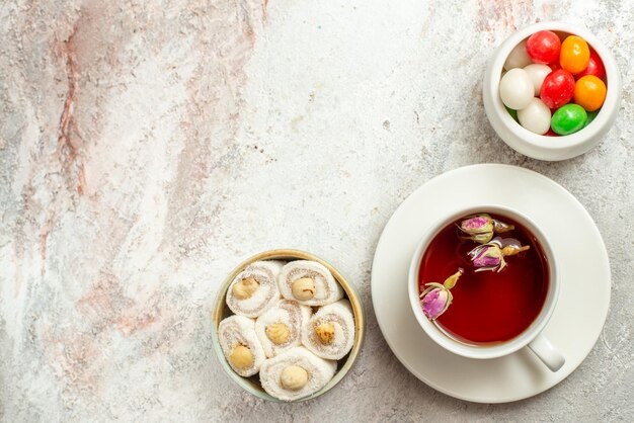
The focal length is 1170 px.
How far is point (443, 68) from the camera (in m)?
0.791
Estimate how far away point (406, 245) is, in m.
0.749
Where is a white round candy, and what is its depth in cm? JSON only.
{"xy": [516, 89], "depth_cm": 72.6}
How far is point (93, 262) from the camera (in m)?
0.819
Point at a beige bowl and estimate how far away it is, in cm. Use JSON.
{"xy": [226, 312], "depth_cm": 75.4}
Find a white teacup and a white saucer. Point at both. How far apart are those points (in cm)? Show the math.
White teacup: at (524, 336), depth ≈ 70.4 cm
White saucer: at (570, 304), depth ≈ 74.4 cm
Difference across the image ≈ 4.0 cm
Depth difference = 74.4 - 70.4 = 4.0 cm
Straight-line distance = √(difference across the image² + depth difference²) = √(4.0² + 4.0²) = 5.7 cm
